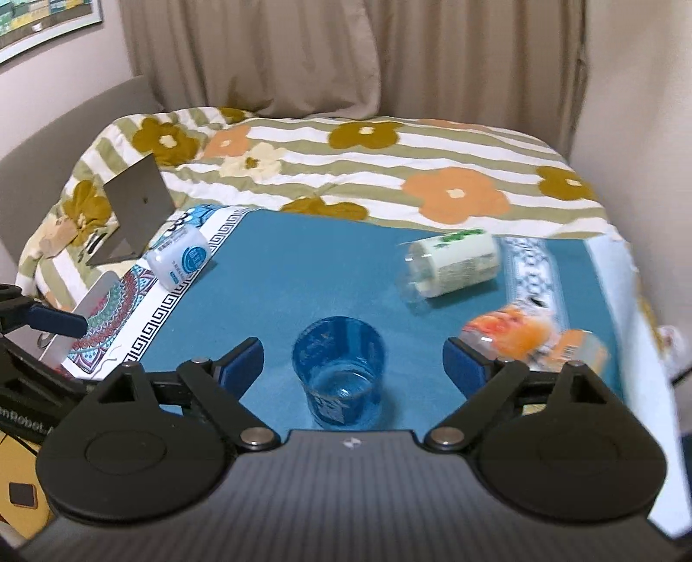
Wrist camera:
Find the real distance, not the image one, between the spot at [377, 275] and the spot at [87, 166].
Answer:
46.9in
Find the real distance, not the image one, between the spot at [184, 76] and the spot at [222, 272].
Answer:
59.8in
Find the real distance, not the image one, between the spot at [247, 98] and the spot at [574, 276].
Answer:
64.5in
For this image, determine the depth of the spot at [87, 166].
Answer:
34.2in
What is the distance between the camera and the spot at [574, 276]?
Answer:
13.8in
ok so the spot at [222, 272] and the spot at [184, 76], which one is further away from the camera in this shot
Answer:
The spot at [184, 76]
what is distance of the spot at [377, 275] to the camera
Answer:
15.0in
What depth does the camera see the spot at [247, 98] at?
Answer:
57.3in
